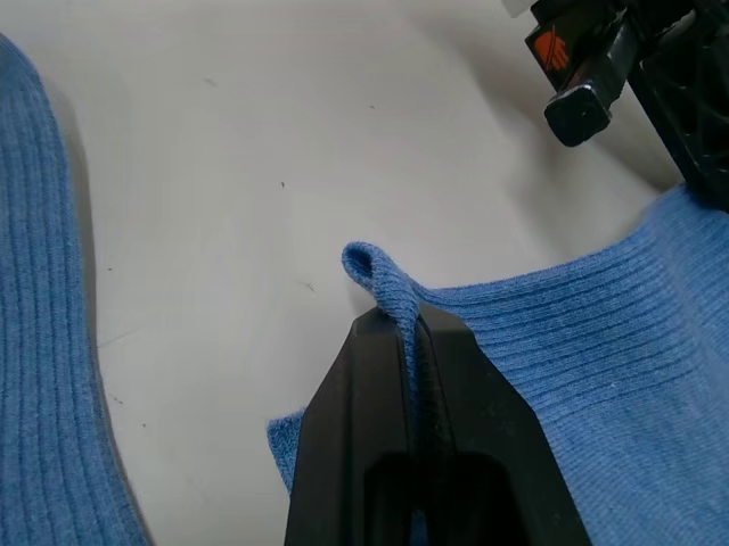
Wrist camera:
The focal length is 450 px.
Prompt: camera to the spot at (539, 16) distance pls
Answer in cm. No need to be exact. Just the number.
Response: 16

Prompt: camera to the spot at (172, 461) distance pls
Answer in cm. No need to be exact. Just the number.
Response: 10

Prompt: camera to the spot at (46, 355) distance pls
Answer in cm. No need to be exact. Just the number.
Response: 11

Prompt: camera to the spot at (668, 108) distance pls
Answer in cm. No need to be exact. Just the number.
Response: 15

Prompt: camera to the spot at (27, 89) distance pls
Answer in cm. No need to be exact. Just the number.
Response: 14

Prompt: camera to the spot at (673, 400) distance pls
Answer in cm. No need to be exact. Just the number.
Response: 11

